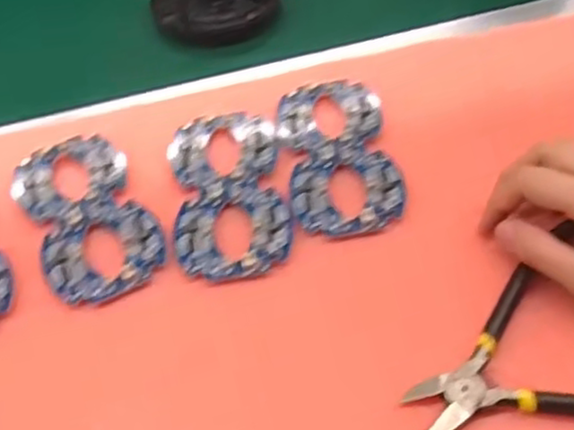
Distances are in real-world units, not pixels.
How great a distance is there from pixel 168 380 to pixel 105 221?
4.29 inches

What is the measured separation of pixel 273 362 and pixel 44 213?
0.169 metres

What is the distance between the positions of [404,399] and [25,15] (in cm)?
61.0

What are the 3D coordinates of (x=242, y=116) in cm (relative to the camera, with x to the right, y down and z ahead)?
(-2.9, -6.5, 46.5)

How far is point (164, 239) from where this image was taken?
0.405 m

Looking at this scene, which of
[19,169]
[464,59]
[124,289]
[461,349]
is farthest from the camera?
[464,59]

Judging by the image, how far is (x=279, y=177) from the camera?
42.9 centimetres

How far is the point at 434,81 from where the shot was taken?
0.487 m

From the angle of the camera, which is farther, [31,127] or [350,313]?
[31,127]

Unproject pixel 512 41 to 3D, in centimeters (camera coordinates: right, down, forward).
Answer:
(16.1, -12.4, 50.3)

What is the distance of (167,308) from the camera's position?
0.381 meters

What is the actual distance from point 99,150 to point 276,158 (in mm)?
114

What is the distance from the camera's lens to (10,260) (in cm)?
40.2

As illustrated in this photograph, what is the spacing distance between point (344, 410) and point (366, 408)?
0.010 metres

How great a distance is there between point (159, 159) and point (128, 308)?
0.346ft

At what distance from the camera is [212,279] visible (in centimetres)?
38.8

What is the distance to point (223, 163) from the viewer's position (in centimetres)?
43.9

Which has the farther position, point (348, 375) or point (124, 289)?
point (124, 289)

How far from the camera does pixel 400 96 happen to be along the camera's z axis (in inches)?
19.01

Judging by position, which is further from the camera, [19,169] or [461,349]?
[19,169]

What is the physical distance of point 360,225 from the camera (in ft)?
1.317

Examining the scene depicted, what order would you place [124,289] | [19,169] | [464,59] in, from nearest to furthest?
[124,289]
[19,169]
[464,59]

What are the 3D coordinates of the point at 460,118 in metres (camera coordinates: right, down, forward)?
(0.117, -0.065, 0.474)
